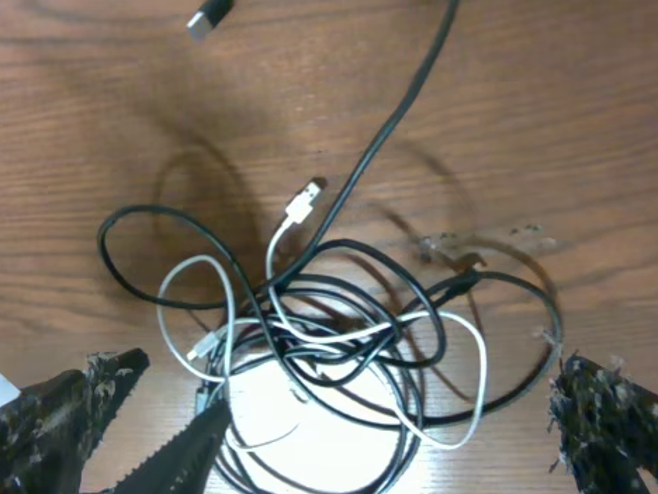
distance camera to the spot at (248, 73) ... 28.8 centimeters
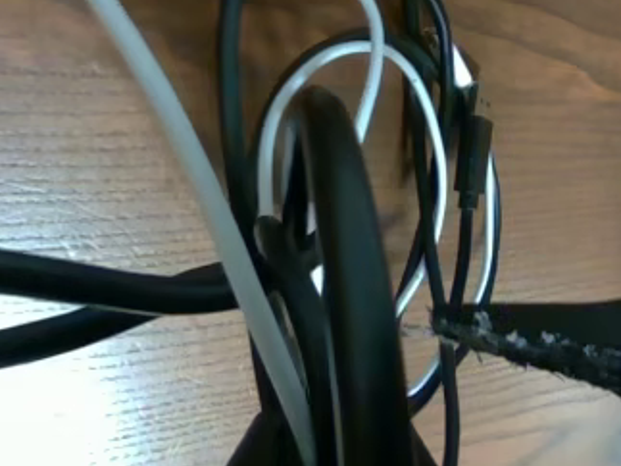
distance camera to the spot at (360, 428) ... 6.5 centimeters
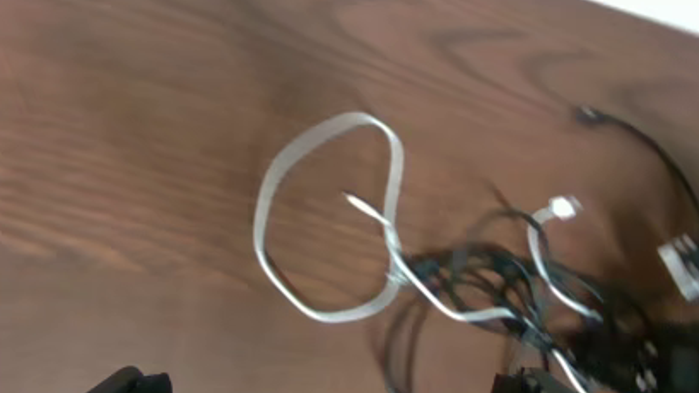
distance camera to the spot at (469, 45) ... 52.0 centimeters
